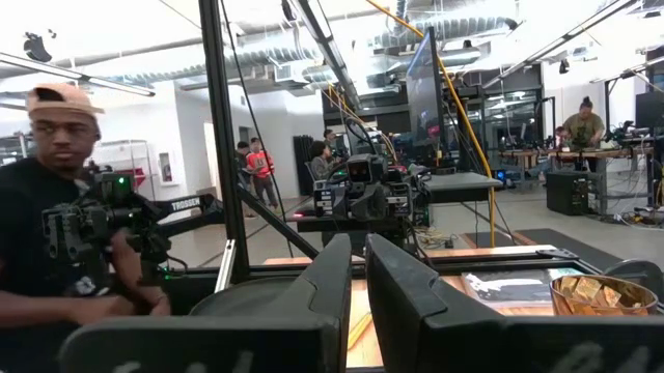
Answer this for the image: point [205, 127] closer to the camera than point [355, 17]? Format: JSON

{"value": false}

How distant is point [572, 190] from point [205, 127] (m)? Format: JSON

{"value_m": 5.15}

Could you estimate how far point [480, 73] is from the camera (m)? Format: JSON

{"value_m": 5.17}

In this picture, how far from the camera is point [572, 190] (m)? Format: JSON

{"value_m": 4.21}

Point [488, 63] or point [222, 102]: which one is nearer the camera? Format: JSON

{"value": "point [222, 102]"}

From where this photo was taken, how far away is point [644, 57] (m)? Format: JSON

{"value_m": 4.36}

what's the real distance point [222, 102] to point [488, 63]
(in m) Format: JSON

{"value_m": 5.34}

